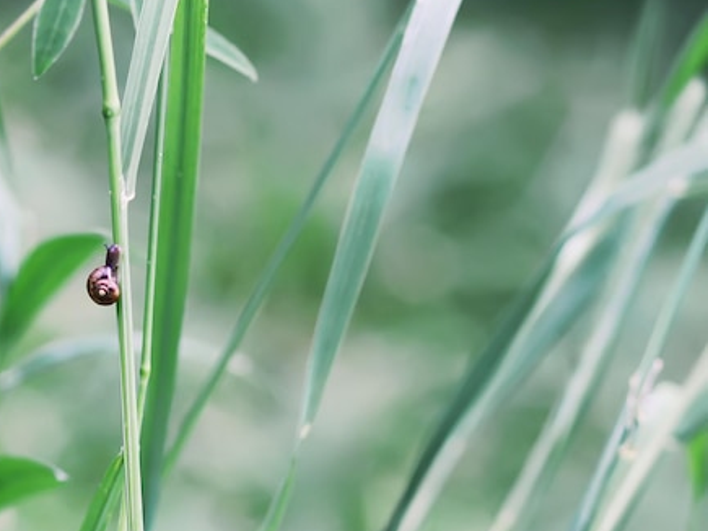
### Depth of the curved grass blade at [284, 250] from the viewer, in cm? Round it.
42cm from the camera.

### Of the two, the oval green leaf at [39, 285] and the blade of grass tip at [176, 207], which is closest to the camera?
The blade of grass tip is closest.

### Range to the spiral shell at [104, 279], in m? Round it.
Estimated at 0.34m.

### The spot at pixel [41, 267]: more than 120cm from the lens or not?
No

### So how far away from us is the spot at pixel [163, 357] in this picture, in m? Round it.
0.40m, roughly.

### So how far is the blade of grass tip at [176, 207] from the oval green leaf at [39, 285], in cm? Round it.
It's about 11cm.

